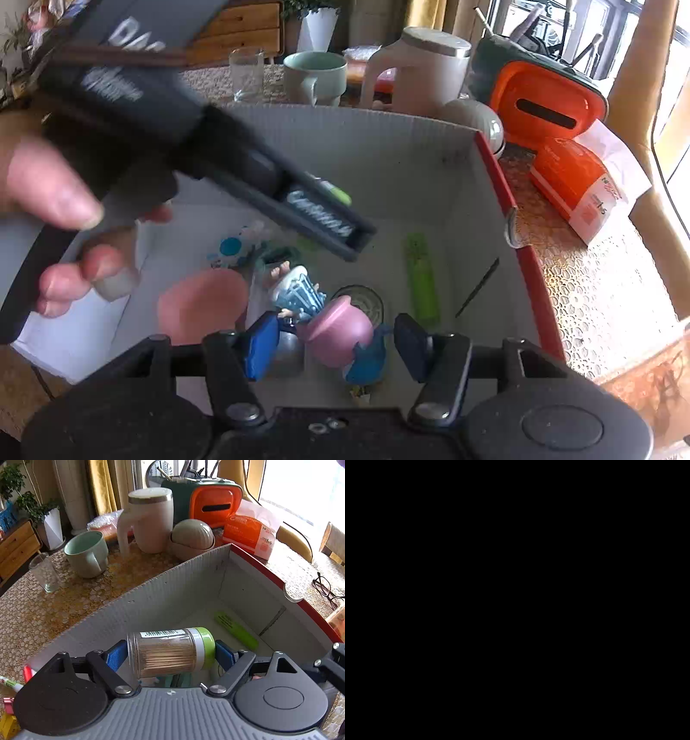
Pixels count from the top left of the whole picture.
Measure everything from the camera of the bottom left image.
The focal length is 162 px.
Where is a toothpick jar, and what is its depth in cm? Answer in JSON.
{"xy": [167, 652], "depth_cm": 11.7}
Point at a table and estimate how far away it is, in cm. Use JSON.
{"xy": [65, 605], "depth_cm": 26.7}
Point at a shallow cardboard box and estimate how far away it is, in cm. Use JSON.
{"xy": [173, 594], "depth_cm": 18.1}
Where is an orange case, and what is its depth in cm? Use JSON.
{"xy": [215, 505], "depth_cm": 33.0}
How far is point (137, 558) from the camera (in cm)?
34.2
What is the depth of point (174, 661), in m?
0.116
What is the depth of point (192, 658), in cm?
11.9
